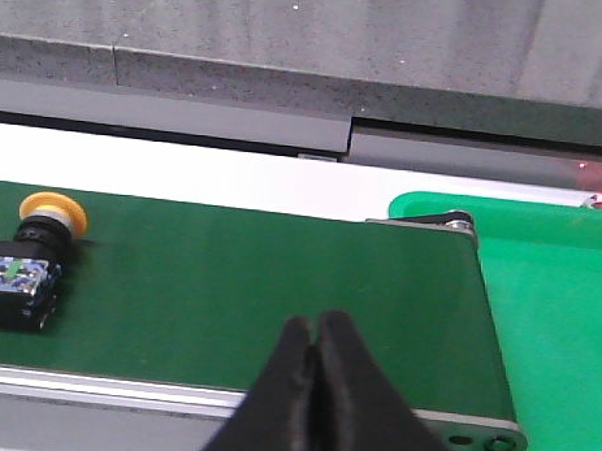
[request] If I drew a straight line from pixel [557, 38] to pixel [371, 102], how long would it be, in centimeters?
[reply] 25.8 centimeters
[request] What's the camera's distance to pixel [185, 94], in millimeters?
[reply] 581 millimeters
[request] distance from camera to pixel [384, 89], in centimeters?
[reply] 56.3 centimeters
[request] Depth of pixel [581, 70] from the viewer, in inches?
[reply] 24.4 inches
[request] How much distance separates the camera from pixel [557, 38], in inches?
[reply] 26.9 inches
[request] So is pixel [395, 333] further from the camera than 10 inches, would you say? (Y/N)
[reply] Y
